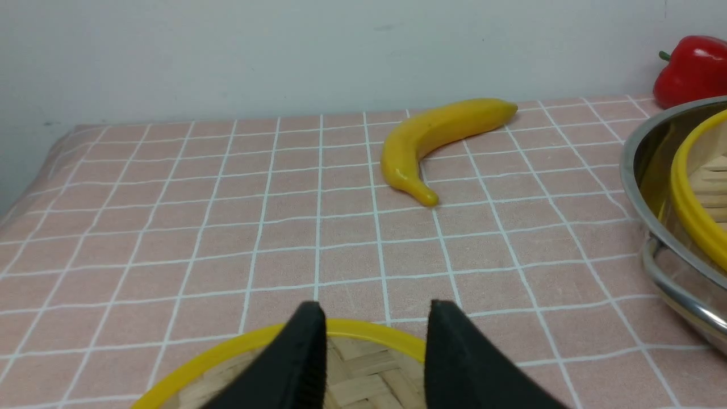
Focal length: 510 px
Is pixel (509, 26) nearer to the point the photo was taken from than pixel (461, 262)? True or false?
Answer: False.
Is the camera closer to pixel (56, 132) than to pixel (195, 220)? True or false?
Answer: False.
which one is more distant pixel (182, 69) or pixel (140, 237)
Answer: Pixel (182, 69).
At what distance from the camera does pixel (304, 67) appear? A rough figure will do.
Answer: Approx. 0.52m.
